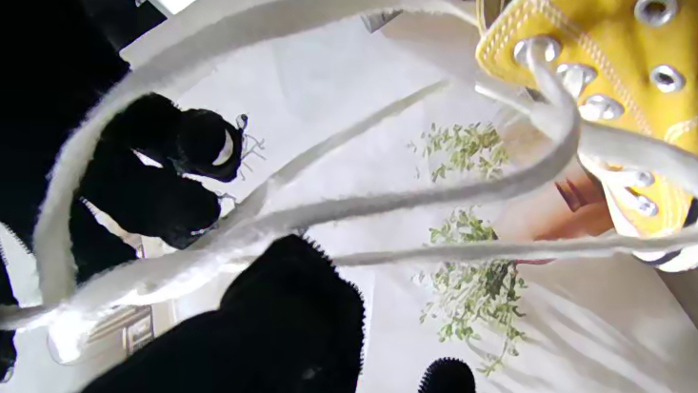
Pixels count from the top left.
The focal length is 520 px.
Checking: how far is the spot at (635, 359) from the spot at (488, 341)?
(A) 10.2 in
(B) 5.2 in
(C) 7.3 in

(B) 5.2 in

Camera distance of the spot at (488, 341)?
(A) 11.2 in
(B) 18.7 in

(B) 18.7 in

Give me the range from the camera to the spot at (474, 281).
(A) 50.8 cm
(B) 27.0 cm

(A) 50.8 cm

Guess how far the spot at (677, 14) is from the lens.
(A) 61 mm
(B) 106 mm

(B) 106 mm

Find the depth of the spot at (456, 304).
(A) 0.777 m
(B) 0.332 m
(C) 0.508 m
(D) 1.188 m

(C) 0.508 m

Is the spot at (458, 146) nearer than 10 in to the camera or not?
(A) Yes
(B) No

(B) No

